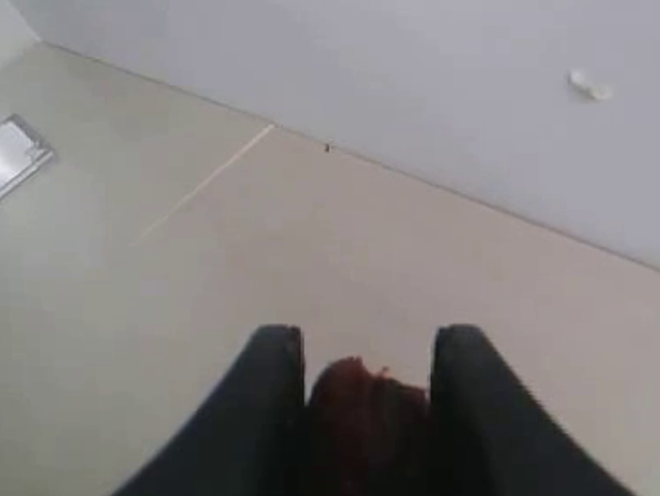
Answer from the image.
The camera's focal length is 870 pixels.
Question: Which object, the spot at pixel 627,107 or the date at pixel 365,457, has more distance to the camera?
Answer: spot at pixel 627,107

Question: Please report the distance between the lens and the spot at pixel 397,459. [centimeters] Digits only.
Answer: 11.1

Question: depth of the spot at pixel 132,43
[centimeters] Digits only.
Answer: 109.8

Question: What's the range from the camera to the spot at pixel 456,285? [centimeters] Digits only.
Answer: 54.1

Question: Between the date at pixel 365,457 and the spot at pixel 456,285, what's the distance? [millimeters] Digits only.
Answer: 437

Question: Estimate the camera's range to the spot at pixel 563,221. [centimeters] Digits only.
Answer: 50.7

